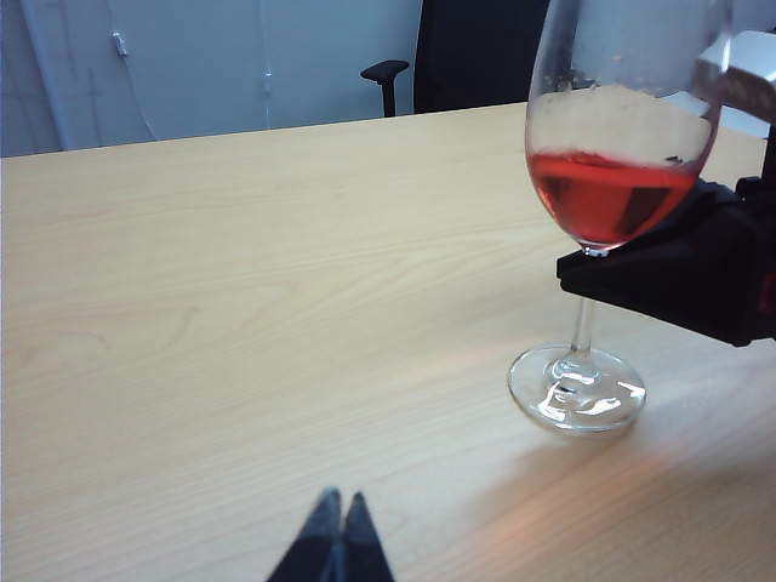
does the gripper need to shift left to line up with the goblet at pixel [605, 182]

no

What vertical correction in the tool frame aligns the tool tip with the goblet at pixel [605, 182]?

up: 9 mm

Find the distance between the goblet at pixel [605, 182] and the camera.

about 225 mm

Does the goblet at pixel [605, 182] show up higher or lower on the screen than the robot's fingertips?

higher

